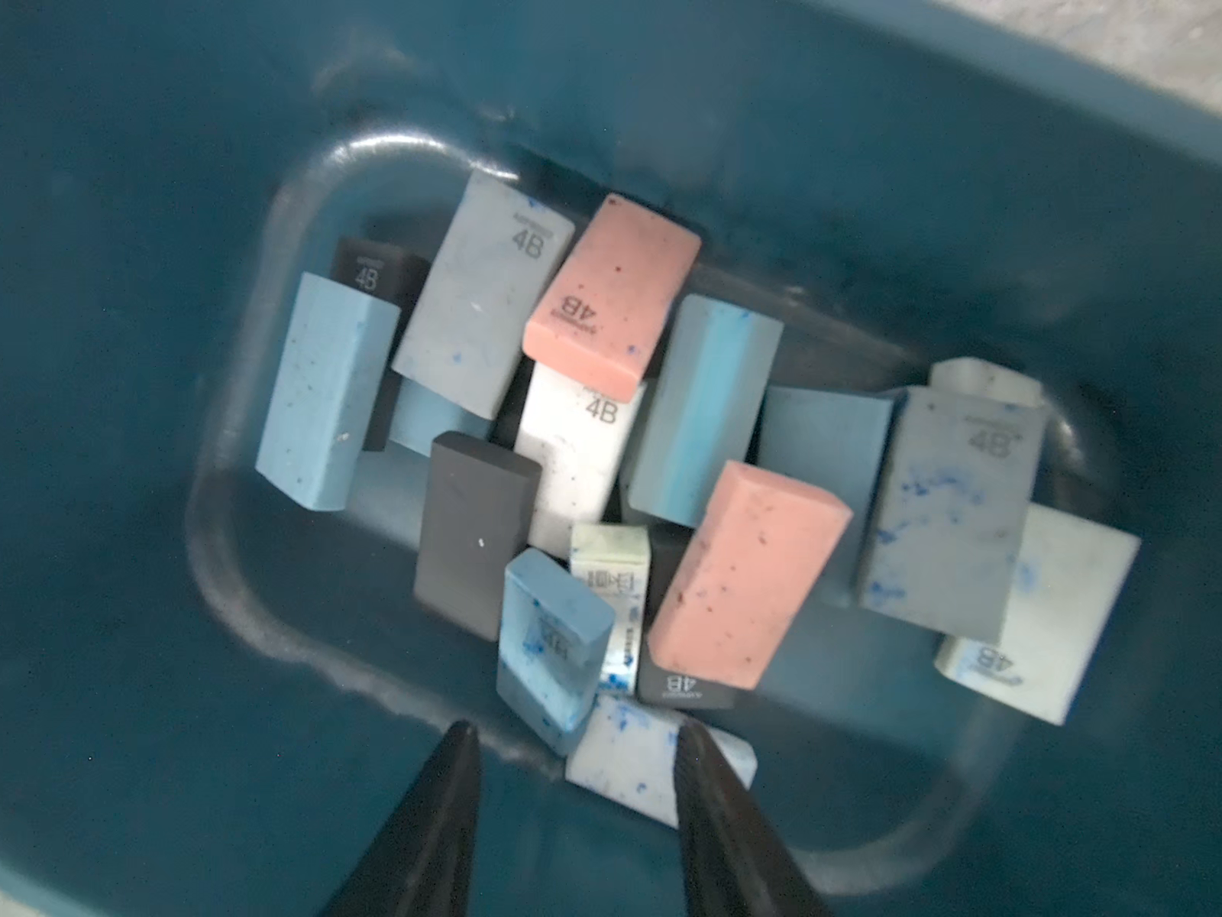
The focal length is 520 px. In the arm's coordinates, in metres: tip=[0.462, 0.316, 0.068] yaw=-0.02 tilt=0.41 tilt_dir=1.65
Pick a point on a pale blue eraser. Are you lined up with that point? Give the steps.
Pale blue eraser: pixel (552, 643)
Where the gripper would land: (588, 702)
Gap right in the image ≈ -0.007 m
Gap up in the image ≈ 0.013 m
Image right, in the arm's axes = (cos(yaw), sin(yaw)) = (cos(-0.02), sin(-0.02)) = (1.000, -0.020)
Image up, in the arm's axes = (-sin(yaw), cos(yaw)) = (0.020, 1.000)
Move = gap right × image right + gap up × image up = -0.007 × (1.000, -0.020) + 0.013 × (0.020, 1.000) = (-0.007, 0.013) m
Goal = tip + move = (0.462, 0.316) + (-0.007, 0.013) = (0.455, 0.329) m
Distance to move = √((-0.007)² + 0.013²) = 0.015 m
Lined up (within 0.02 m)? 0.015 < 0.02, so yes
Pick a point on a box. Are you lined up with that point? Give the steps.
Box: pixel (78, 396)
Where the gripper would land: (588, 702)
Gap right in the image ≈ -0.103 m
Gap up in the image ≈ 0.062 m
Image right, in the arm's axes = (cos(yaw), sin(yaw)) = (cos(-0.02), sin(-0.02)) = (1.000, -0.020)
Image up, in the arm's axes = (-sin(yaw), cos(yaw)) = (0.020, 1.000)
Move = gap right × image right + gap up × image up = -0.103 × (1.000, -0.020) + 0.062 × (0.020, 1.000) = (-0.102, 0.064) m
Goal = tip + move = (0.462, 0.316) + (-0.102, 0.064) = (0.360, 0.380) m
Distance to move = √((-0.102)² + 0.064²) = 0.120 m
Lined up (within 0.02 m)? 0.120 ≥ 0.02, so no
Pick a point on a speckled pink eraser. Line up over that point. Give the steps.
Speckled pink eraser: pixel (751, 571)
Where the gripper would land: (588, 702)
Gap right in the image ≈ 0.033 m
Gap up in the image ≈ 0.030 m
Image right, in the arm's axes = (cos(yaw), sin(yaw)) = (cos(-0.02), sin(-0.02)) = (1.000, -0.020)
Image up, in the arm's axes = (-sin(yaw), cos(yaw)) = (0.020, 1.000)
Move = gap right × image right + gap up × image up = 0.033 × (1.000, -0.020) + 0.030 × (0.020, 1.000) = (0.034, 0.029) m
Goal = tip + move = (0.462, 0.316) + (0.034, 0.029) = (0.496, 0.345) m
Distance to move = √(0.034² + 0.029²) = 0.045 m
Already lined up (within 0.02 m)? 0.045 ≥ 0.02, so no
